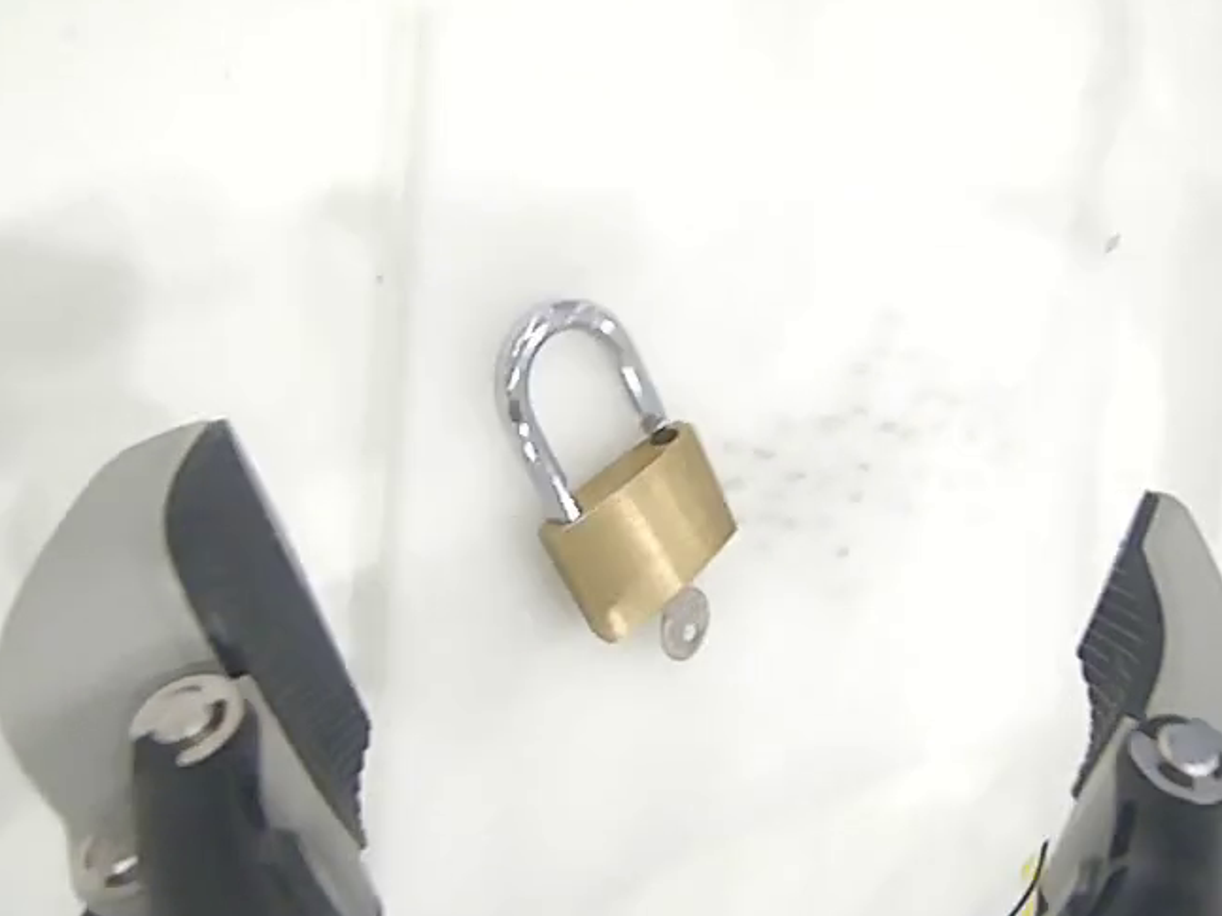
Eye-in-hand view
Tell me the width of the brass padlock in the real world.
About 0.040 m
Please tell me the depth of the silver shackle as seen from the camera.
About 0.202 m
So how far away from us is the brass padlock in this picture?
About 0.208 m
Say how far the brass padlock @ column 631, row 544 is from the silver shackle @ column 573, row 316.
About 0.053 m
